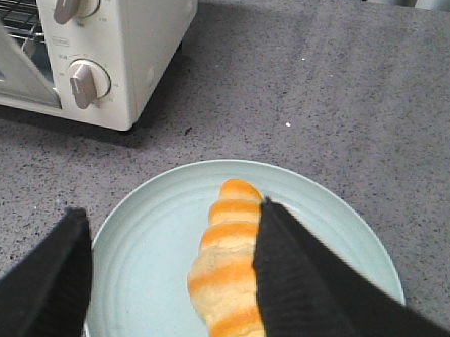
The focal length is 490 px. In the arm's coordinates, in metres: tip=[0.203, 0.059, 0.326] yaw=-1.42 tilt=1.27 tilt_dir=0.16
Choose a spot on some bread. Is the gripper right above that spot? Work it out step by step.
Bread: pixel (229, 275)
Going straight down, the gripper lands: below the image
Gap right in the image ≈ 0.024 m
Gap up in the image ≈ 0.099 m
Image right, in the arm's axes = (cos(yaw), sin(yaw)) = (cos(-1.42), sin(-1.42)) = (0.150, -0.989)
Image up, in the arm's axes = (-sin(yaw), cos(yaw)) = (0.989, 0.150)
Move = gap right · image right + gap up · image up = 0.024 · (0.150, -0.989) + 0.099 · (0.989, 0.150) = (0.102, -0.009) m
Goal = tip + move = (0.203, 0.059) + (0.102, -0.009) = (0.305, 0.050) m
Length of the move = √(0.102² + (-0.009)²) = 0.102 m
Lined up (within 0.02 m)? 0.102 ≥ 0.02, so no
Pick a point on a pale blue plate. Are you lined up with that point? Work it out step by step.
Pale blue plate: pixel (143, 260)
Going straight down, the gripper lands: below the image
Gap right in the image ≈ -0.031 m
Gap up in the image ≈ 0.134 m
Image right, in the arm's axes = (cos(yaw), sin(yaw)) = (cos(-1.42), sin(-1.42)) = (0.150, -0.989)
Image up, in the arm's axes = (-sin(yaw), cos(yaw)) = (0.989, 0.150)
Move = gap right · image right + gap up · image up = -0.031 · (0.150, -0.989) + 0.134 · (0.989, 0.150) = (0.128, 0.051) m
Goal = tip + move = (0.203, 0.059) + (0.128, 0.051) = (0.331, 0.110) m
Length of the move = √(0.128² + 0.051²) = 0.138 m
Lined up (within 0.02 m)? 0.138 ≥ 0.02, so no
